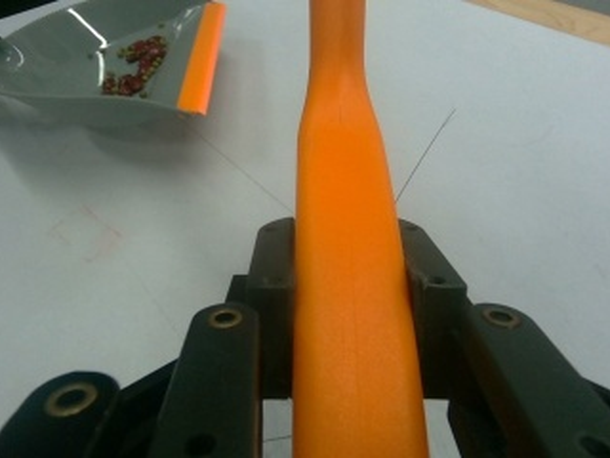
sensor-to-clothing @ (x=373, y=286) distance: not visible
camera depth of the spot at pixel (x=67, y=310): 8.5 inches
sensor-to-spot at pixel (x=172, y=126) distance: 12.2 inches
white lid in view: no
dustpan in view: yes
